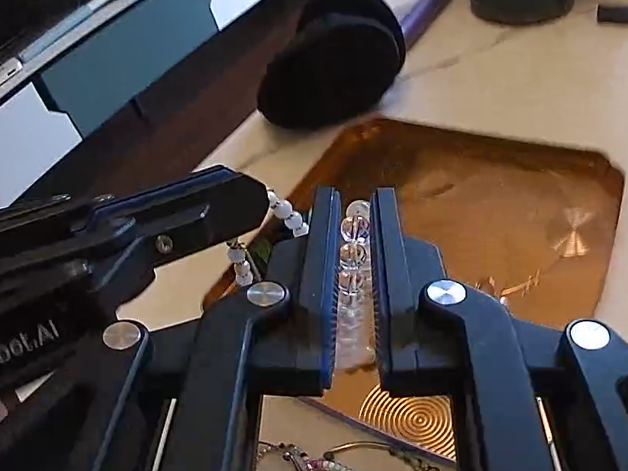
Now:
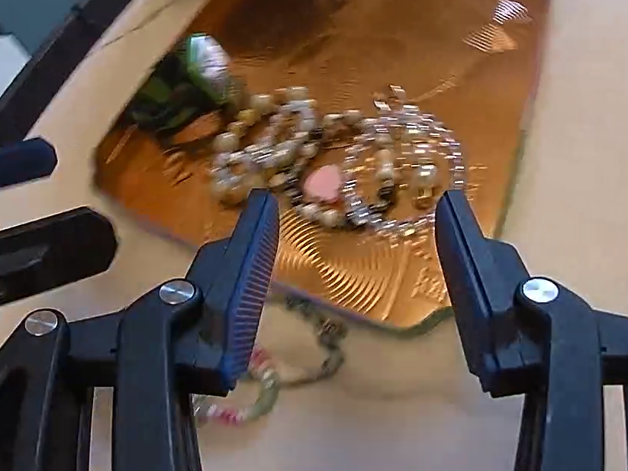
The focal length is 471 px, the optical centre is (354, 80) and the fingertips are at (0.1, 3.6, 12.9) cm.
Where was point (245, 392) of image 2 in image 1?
out of view
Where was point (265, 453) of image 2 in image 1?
out of view
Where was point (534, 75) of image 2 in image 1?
[602, 284]
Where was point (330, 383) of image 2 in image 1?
out of view
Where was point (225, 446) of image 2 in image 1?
out of view
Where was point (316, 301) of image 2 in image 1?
[414, 448]
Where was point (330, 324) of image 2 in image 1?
[427, 468]
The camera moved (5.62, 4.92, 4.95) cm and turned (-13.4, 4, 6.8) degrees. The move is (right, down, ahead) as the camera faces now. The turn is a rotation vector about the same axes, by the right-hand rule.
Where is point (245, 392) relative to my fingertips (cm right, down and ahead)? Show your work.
Match in image 1: out of view, so can't triangulate
Depth by eye: about 17.5 cm
Right of the camera: about -4.9 cm
Down from the camera: about 14.2 cm
Offset = (right, down, depth) - fingertips = (-4.9, 14.2, 17.5) - (0.1, 3.6, 12.9) = (-5.0, 10.6, 4.6) cm
Between the fingers? no
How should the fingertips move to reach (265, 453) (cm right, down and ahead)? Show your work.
Match in image 1: out of view, so can't triangulate
Depth by eye: about 15.3 cm
Right of the camera: about -3.8 cm
Down from the camera: about 16.1 cm
Offset = (right, down, depth) - fingertips = (-3.8, 16.1, 15.3) - (0.1, 3.6, 12.9) = (-3.9, 12.5, 2.4) cm
Between the fingers? no
